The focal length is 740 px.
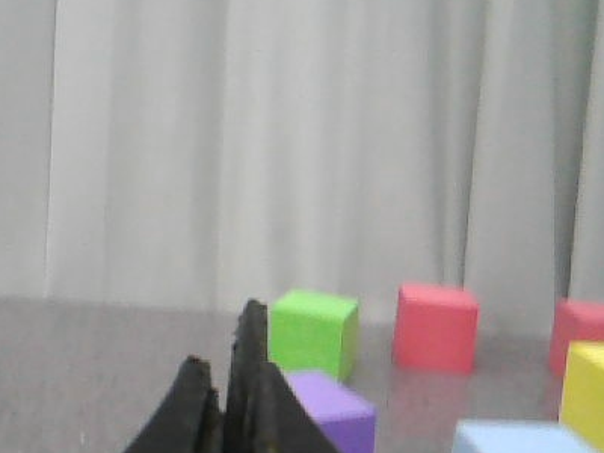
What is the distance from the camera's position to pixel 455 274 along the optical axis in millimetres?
797

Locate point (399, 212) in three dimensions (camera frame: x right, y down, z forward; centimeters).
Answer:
(10.0, -1.5, 77.8)

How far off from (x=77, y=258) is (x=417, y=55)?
1.330 feet

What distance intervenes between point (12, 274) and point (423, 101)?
46.3 centimetres

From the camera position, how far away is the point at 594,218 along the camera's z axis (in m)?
0.784

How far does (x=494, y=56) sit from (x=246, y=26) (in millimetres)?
244

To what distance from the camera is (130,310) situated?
75.9 centimetres

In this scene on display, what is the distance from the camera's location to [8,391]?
51.8 cm

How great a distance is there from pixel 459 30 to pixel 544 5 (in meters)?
0.079

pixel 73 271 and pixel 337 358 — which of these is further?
pixel 73 271

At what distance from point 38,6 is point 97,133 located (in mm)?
138

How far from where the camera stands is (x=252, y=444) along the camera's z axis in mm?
88

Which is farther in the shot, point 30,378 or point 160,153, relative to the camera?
point 160,153

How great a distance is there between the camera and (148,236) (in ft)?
2.527

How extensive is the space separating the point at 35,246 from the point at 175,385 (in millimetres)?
708

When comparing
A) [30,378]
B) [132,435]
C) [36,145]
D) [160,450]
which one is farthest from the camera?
[36,145]

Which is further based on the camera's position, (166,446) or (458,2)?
(458,2)

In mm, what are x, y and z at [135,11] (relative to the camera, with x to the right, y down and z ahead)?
(-168, -216, 741)

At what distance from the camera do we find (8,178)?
75.4 centimetres

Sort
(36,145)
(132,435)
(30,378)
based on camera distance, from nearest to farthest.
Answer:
(132,435) < (30,378) < (36,145)

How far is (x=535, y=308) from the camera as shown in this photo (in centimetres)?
80.0

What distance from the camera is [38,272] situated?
769mm

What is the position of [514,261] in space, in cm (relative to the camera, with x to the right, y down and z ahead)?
(21.7, 3.7, 78.7)
